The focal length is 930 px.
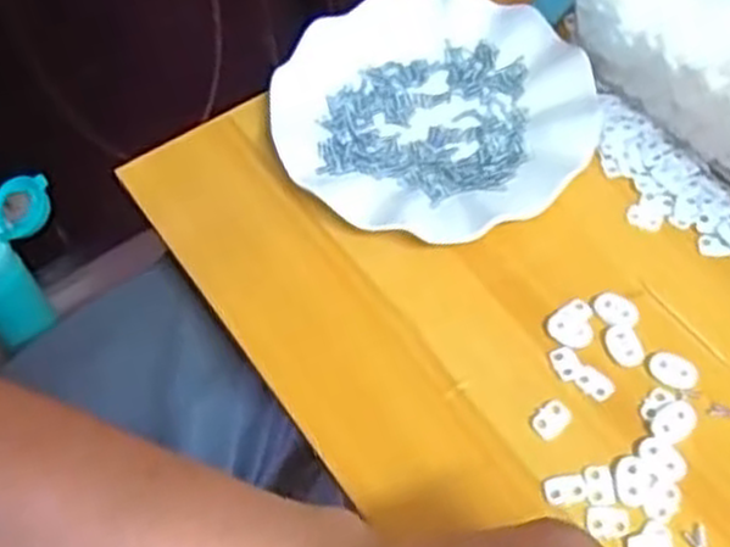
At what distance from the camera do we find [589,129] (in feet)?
1.686

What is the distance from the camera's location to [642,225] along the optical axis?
504mm

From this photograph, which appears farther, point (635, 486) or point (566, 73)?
point (566, 73)

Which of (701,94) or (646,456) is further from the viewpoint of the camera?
(701,94)

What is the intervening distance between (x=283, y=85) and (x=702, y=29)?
0.246 meters

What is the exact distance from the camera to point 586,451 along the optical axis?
1.422ft

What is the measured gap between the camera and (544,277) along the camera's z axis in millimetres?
491

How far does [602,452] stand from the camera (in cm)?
43.3

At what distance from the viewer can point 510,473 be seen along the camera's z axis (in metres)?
0.431

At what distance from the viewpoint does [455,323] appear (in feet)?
1.563

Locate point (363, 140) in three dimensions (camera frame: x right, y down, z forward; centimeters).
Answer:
(0.0, -7.7, 54.1)

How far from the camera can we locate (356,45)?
0.569 meters

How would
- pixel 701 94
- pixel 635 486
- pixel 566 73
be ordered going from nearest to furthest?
pixel 635 486 → pixel 701 94 → pixel 566 73

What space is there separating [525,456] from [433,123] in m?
0.209

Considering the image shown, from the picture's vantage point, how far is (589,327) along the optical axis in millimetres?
468

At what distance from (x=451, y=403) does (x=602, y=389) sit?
74 millimetres

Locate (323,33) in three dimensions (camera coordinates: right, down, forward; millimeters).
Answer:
(-25, -146, 567)

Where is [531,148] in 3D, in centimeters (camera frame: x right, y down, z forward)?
(9.7, -7.3, 53.2)

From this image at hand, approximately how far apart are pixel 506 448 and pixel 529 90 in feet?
0.735

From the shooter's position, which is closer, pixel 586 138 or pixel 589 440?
pixel 589 440

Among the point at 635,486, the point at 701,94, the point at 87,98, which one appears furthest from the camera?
the point at 87,98

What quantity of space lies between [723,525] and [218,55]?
0.732 m

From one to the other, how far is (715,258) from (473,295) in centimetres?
13.2
